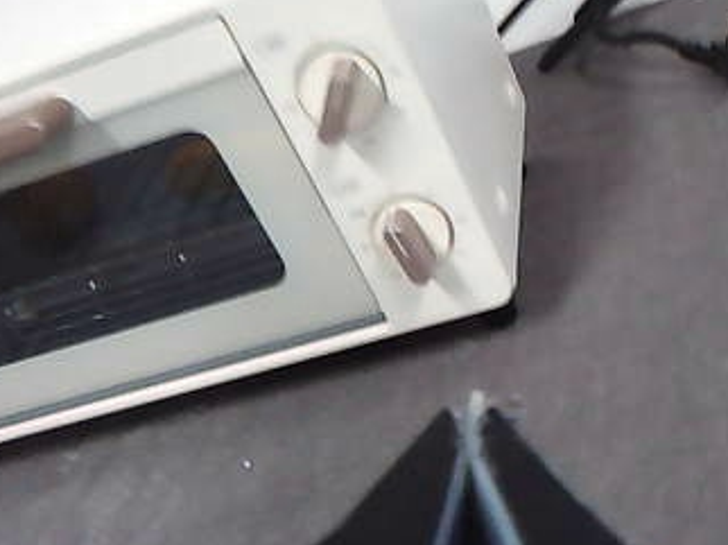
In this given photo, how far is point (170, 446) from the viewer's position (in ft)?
1.79

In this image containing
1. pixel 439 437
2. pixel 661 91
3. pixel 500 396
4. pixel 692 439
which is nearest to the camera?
pixel 439 437

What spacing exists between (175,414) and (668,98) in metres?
0.35

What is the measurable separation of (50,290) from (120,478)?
0.10 metres

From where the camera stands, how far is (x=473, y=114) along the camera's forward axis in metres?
0.49

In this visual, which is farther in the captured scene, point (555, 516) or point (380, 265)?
point (380, 265)

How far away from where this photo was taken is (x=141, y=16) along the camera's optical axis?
43.1 cm

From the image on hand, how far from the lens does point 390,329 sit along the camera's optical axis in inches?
19.27

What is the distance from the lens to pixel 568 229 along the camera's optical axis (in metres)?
0.55

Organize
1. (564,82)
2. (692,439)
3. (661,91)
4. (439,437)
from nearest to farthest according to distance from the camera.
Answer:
(439,437)
(692,439)
(661,91)
(564,82)

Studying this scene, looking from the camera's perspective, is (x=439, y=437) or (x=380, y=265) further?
(x=380, y=265)

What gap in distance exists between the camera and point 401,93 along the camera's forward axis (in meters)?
0.42

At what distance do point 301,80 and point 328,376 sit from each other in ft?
0.57

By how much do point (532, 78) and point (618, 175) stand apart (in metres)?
0.18

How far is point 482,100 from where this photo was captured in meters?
0.51

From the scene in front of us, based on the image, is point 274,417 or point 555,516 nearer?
point 555,516

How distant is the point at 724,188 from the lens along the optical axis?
51.8 centimetres

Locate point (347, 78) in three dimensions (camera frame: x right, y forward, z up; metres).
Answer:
(-0.007, 0.409, 0.078)

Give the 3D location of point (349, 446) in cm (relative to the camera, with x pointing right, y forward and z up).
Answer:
(-0.6, 48.2, -8.1)

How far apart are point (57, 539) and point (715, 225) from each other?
0.36 m

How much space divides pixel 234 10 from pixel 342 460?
207 millimetres

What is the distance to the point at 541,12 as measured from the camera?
76.0 cm

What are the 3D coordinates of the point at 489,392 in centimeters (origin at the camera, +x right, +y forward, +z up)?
(5.8, 46.8, -5.5)
